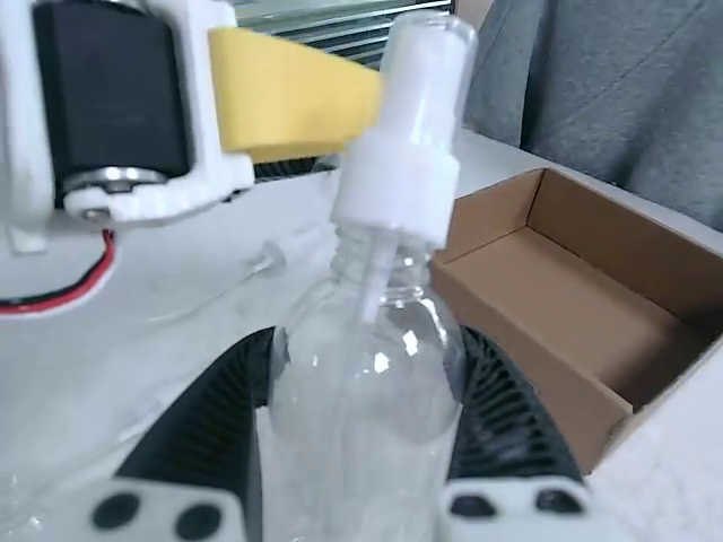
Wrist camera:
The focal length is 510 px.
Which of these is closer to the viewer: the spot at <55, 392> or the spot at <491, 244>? Should be the spot at <55, 392>.
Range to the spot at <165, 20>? The spot at <165, 20> sits about 9.9 centimeters away.
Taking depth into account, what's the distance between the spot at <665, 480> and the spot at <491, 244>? approx 20.3 centimeters
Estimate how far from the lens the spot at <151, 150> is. It's about 9.9 centimeters away.
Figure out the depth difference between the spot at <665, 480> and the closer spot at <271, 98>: Something like 14.6 centimeters.
